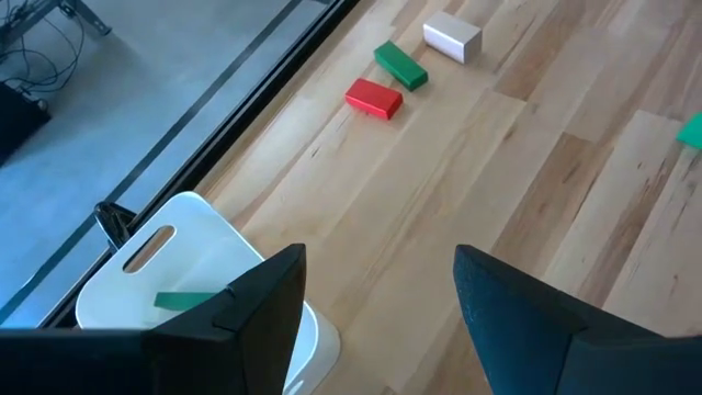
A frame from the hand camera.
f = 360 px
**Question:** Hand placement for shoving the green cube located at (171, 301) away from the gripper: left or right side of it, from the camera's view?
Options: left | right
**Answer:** right

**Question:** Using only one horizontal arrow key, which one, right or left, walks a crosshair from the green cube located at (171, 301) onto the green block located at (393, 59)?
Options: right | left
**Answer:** right

